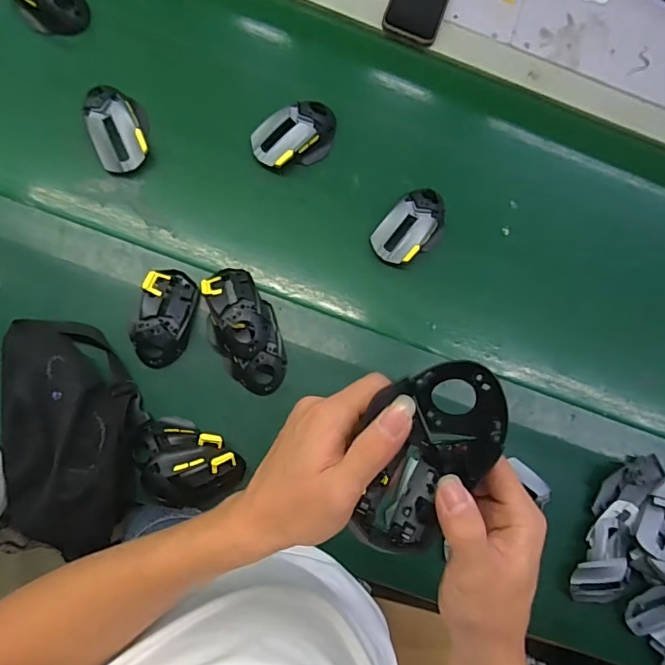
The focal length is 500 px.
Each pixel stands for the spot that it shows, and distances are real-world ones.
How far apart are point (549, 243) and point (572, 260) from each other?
3.9cm

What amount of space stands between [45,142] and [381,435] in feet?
2.047

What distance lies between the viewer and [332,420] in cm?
27.9

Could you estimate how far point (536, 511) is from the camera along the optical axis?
0.286 metres

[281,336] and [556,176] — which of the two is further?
[556,176]

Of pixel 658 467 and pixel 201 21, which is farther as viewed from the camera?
pixel 201 21

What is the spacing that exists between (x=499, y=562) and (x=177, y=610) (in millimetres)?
239

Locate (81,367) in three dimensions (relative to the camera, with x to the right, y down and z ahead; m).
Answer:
(-0.282, 0.042, 0.551)

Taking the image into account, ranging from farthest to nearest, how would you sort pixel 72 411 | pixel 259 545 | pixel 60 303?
pixel 60 303 > pixel 72 411 > pixel 259 545

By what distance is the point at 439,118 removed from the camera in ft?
2.256

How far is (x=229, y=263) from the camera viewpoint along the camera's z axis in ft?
2.109

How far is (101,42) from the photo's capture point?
68.3cm

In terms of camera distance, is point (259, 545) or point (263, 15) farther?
point (263, 15)

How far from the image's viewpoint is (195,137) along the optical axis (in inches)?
26.61

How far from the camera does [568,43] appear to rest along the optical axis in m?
0.744

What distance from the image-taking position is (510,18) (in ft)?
2.426

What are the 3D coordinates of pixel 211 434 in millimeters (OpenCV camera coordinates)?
(-147, 125, 588)

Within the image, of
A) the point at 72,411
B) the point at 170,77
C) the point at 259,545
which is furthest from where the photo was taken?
the point at 170,77

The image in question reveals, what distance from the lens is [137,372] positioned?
0.610m

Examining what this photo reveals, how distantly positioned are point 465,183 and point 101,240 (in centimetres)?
47.6

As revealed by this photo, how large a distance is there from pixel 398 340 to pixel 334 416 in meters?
0.377

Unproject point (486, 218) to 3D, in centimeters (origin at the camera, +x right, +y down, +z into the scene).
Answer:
(20.9, -15.1, 69.7)

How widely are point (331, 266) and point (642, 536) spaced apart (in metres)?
0.523
